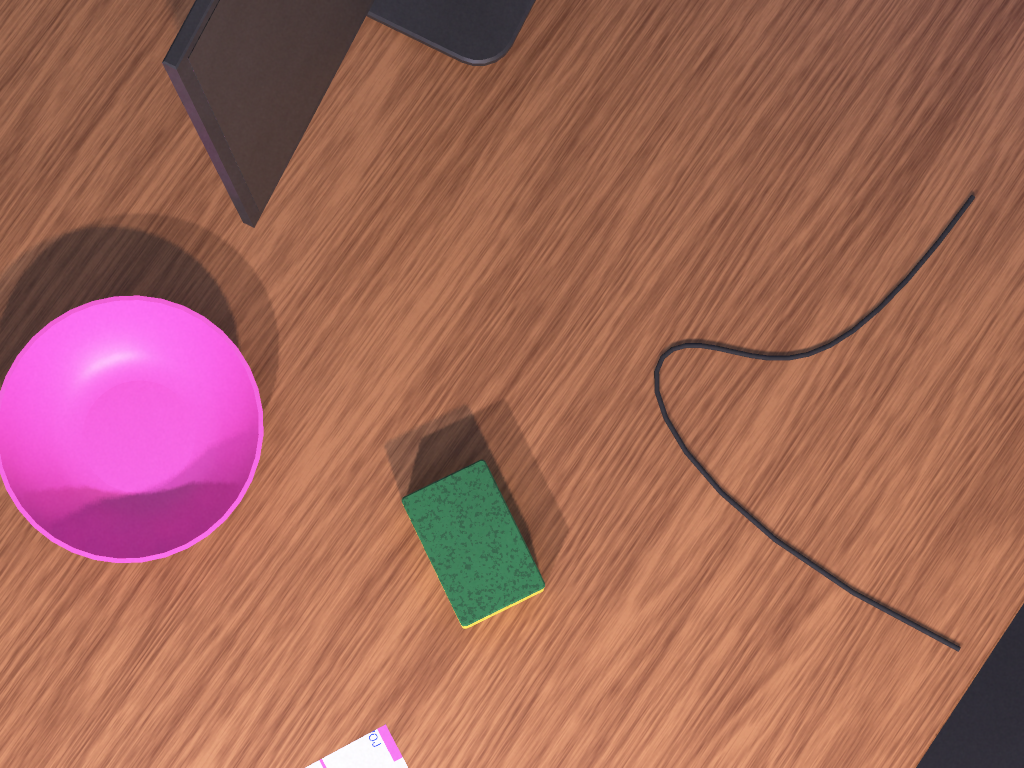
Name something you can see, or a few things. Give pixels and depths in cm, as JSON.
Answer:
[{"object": "sponge", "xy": [473, 544], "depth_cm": 148.8}]

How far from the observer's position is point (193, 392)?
1.53 meters

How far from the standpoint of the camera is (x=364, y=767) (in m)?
1.50

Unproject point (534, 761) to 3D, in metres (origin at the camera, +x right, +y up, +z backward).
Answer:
(0.015, -0.245, -1.505)

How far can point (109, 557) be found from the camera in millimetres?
1478

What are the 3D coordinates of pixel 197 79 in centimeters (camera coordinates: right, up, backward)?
(-15.7, 15.2, -116.0)

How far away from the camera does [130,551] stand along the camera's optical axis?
4.884 ft

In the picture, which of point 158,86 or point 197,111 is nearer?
point 197,111

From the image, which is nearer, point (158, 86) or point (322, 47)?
point (322, 47)

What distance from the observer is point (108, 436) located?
153.1cm

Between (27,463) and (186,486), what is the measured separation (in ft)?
0.34

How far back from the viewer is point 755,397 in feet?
5.06

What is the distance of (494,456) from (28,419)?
30.6cm

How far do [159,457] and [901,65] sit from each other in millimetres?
565

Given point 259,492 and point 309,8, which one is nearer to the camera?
point 309,8

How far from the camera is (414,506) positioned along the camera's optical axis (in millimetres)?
1492

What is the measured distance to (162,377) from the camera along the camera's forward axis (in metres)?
1.54

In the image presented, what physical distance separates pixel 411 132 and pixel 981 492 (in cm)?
45.0
